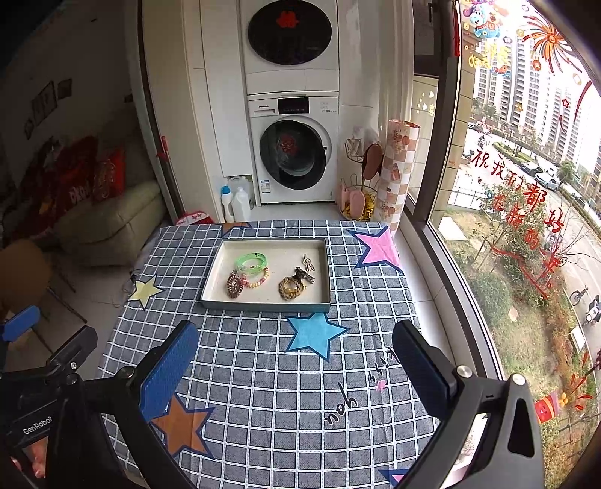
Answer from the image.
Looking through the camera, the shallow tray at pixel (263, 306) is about forty-eight centimetres away.
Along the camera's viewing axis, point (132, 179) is one hundred thirty-four centimetres out.
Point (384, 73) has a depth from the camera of one hundred centimetres.
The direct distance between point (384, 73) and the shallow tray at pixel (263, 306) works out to one hundred forty-seven centimetres.
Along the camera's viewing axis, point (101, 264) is one hundred twenty-two centimetres out.
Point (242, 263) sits sixty centimetres from the camera.
